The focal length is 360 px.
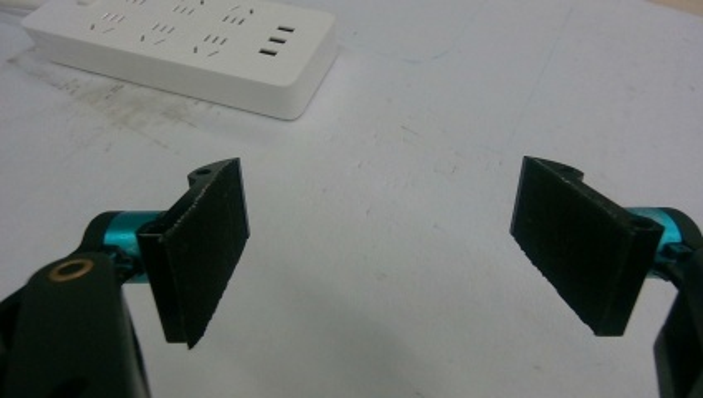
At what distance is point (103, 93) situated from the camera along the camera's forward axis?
258 mm

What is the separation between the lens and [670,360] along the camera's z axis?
2.48 inches

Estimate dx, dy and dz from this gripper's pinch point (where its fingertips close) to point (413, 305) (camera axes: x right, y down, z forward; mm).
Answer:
(22, 43, 62)

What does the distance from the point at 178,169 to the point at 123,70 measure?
0.099 meters

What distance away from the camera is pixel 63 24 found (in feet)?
0.839

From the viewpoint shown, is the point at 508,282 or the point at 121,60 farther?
the point at 121,60

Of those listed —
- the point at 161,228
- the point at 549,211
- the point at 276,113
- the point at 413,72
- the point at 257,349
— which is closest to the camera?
the point at 161,228

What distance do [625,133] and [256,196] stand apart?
0.785 ft

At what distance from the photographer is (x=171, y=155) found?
227mm

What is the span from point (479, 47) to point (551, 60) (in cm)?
5.4

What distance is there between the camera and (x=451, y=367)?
0.521 ft

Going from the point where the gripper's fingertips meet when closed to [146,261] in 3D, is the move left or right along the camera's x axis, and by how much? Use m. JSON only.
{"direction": "left", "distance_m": 0.050}

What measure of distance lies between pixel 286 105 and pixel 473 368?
0.182 m

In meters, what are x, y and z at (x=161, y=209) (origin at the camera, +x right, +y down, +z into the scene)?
(-0.108, 0.006, 0.205)

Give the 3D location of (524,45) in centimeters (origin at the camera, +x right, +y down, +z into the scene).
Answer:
(14.0, -12.3, 28.6)

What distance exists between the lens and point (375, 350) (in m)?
0.163

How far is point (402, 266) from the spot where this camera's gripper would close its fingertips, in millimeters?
80

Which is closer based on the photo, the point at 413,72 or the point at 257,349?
the point at 257,349

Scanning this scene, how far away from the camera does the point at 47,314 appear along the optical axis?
56 mm

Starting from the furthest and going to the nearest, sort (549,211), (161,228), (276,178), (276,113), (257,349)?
1. (276,113)
2. (276,178)
3. (257,349)
4. (549,211)
5. (161,228)

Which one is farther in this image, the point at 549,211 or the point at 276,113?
the point at 276,113

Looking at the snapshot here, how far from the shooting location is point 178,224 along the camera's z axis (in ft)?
0.248

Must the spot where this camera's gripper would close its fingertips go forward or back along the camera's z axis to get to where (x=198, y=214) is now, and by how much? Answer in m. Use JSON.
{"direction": "back", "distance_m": 0.029}

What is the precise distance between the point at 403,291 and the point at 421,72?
17.2cm

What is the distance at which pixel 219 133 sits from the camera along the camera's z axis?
0.778 feet

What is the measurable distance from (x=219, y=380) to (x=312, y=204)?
98mm

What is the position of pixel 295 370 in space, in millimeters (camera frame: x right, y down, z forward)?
(-24, 76, 159)
